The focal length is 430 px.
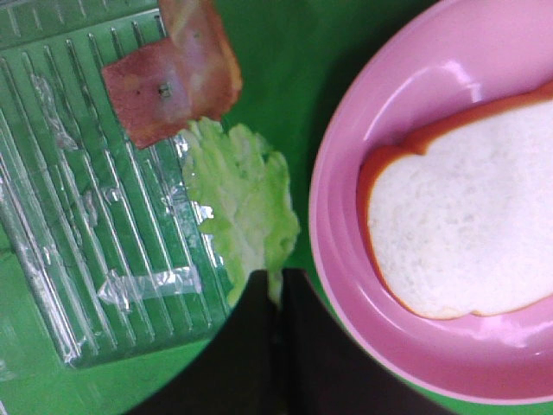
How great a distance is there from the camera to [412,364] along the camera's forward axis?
221 millimetres

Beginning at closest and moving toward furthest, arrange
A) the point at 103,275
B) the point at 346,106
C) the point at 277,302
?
1. the point at 277,302
2. the point at 346,106
3. the point at 103,275

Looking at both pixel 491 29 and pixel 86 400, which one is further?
pixel 86 400

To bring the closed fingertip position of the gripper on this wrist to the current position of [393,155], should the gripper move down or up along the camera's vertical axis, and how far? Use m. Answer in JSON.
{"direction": "up", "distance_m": 0.047}

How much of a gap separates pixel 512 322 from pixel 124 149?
0.23 meters

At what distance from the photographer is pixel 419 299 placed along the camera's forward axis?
21.5 centimetres

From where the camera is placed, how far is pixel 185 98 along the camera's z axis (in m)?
0.21

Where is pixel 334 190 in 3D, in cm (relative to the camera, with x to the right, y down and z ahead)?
(2.9, 0.1, 20.8)

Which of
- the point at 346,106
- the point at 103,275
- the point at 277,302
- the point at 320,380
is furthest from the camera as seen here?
the point at 103,275

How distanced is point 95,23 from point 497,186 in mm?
201

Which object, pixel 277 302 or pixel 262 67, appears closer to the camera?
pixel 277 302

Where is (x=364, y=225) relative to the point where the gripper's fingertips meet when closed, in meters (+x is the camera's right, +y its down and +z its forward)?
(0.044, -0.014, 0.090)

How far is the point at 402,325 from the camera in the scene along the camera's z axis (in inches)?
8.91

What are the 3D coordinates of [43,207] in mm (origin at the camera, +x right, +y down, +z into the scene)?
(-120, 10, 223)

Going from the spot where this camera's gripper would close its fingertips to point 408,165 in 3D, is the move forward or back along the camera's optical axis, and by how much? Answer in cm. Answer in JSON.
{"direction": "forward", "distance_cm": 7.7}

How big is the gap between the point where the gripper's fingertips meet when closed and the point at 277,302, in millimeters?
19

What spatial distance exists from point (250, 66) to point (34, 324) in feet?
0.60

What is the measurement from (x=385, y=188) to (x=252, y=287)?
0.377 ft

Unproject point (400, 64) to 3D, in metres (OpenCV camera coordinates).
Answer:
(0.056, -0.055, 0.192)

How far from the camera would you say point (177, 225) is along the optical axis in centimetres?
22.6

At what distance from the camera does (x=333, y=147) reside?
0.634ft

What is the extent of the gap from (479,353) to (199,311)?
155 mm

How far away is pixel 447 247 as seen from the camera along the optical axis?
0.20 meters

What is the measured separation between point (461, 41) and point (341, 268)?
4.74 inches

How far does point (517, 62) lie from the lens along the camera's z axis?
202mm

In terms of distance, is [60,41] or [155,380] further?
[155,380]

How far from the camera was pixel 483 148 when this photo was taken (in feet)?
0.63
